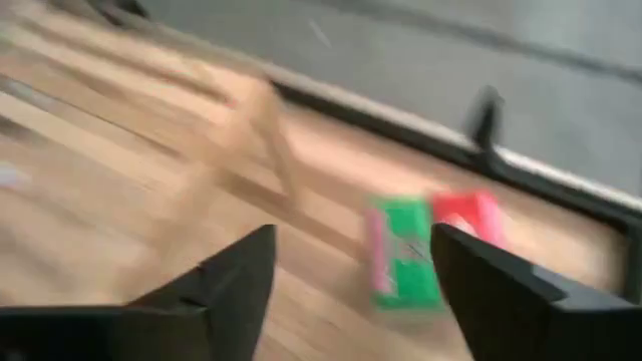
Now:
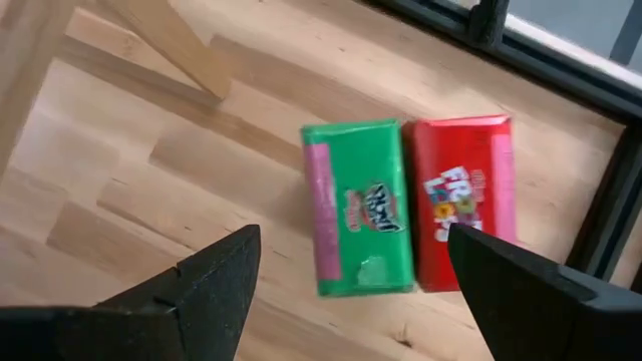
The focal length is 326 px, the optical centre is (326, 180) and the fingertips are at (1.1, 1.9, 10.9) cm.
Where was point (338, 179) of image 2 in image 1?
[392, 233]
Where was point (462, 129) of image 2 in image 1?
[460, 200]
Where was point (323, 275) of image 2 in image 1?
[383, 293]
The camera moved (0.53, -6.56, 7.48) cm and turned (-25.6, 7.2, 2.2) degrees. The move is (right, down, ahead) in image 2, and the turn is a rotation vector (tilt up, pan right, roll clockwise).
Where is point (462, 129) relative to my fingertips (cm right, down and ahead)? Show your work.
In image 1: (460, 200)
Lens distortion: small
Without the rotation = (460, 200) rotated by (25.6, -7.2, -2.2) degrees = (420, 45)
Parallax in y = 45 - 129 = -84 px
Pixels from centre = 45 - 180 = -135 px
Depth = (focal length * move down - pixels from centre * move ahead) / parallax = (326 * (-6.56) - (-135) * 7.48) / (-84) = (-2138.56 - (-1009.8)) / (-84) = -1128.76 / (-84) = 13.4 cm
Right of the camera = (x - centre x) * depth / focal length = (462 - 326) * 13.4 / 326 = 5.6 cm
Down from the camera = (y - centre y) * depth / focal length = (129 - 180) * 13.4 / 326 = -2.1 cm
Offset = (right, down, depth) - fingertips = (5.6, -2.1, 13.4) - (1.1, 1.9, 10.9) = (4.5, -4.0, 2.5) cm
Would the fingertips close on that exact spot? no
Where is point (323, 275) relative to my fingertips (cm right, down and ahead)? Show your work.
In image 1: (383, 293)
Lens distortion: small
Without the rotation = (383, 293) rotated by (25.6, -7.2, -2.2) degrees = (340, 141)
Parallax in y = 141 - 275 = -134 px
Pixels from centre = 141 - 180 = -39 px
Depth = (focal length * move down - pixels from centre * move ahead) / parallax = (326 * (-6.56) - (-39) * 7.48) / (-134) = (-2138.56 - (-291.72)) / (-134) = -1846.84 / (-134) = 13.8 cm
Right of the camera = (x - centre x) * depth / focal length = (323 - 326) * 13.8 / 326 = -0.1 cm
Down from the camera = (y - centre y) * depth / focal length = (275 - 180) * 13.8 / 326 = 4.0 cm
Offset = (right, down, depth) - fingertips = (-0.1, 4.0, 13.8) - (1.1, 1.9, 10.9) = (-1.2, 2.1, 2.9) cm
Would the fingertips close on that exact spot? no
